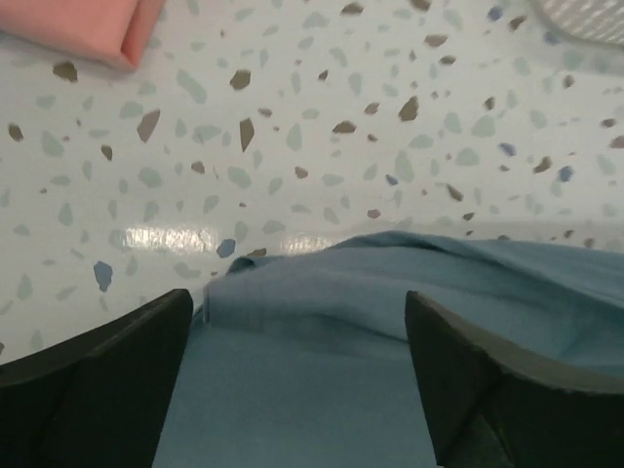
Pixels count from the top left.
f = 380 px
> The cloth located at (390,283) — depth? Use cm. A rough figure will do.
27 cm
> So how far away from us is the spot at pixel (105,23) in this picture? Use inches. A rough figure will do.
10 in
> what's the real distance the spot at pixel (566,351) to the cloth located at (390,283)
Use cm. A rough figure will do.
15 cm
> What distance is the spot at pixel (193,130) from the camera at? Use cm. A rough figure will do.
29 cm
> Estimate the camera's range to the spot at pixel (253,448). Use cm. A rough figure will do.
26 cm
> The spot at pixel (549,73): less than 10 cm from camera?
no
